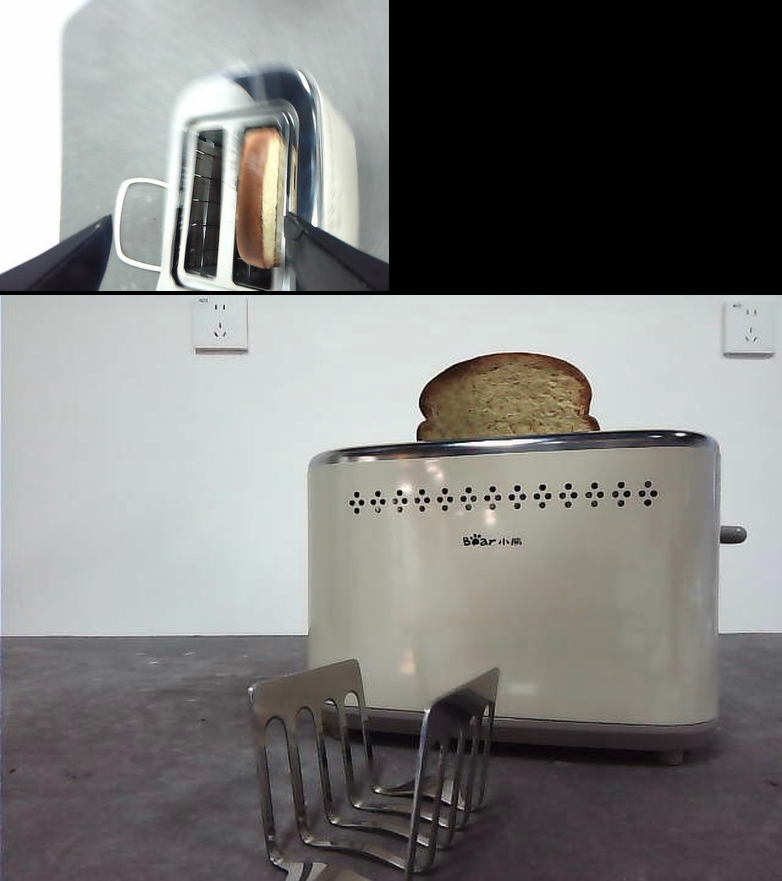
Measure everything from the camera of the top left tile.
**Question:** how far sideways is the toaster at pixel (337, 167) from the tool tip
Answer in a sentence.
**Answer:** The lateral shift required before the jaws line up with the toaster at pixel (337, 167) is 13.1 cm right.

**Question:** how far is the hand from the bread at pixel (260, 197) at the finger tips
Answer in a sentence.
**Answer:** The distance from the fingertips to the bread at pixel (260, 197) is 11.4 cm.

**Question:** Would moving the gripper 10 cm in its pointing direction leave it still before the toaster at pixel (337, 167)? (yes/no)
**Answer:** Yes

